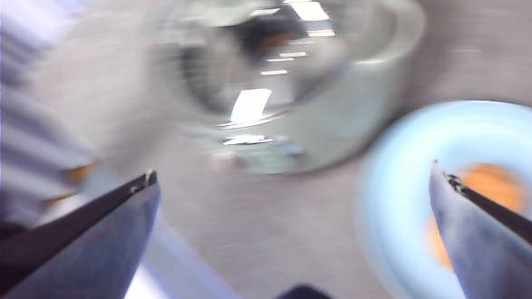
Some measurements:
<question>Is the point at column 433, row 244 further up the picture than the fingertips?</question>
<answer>No.</answer>
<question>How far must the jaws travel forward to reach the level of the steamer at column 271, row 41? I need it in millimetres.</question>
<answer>Roughly 379 millimetres.</answer>
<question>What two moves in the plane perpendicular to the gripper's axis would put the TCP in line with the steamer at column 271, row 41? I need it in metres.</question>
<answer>It's 0.03 metres to the left and 0.04 metres down in the gripper's frame.</answer>
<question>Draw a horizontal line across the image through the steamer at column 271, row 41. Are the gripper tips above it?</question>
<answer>No.</answer>
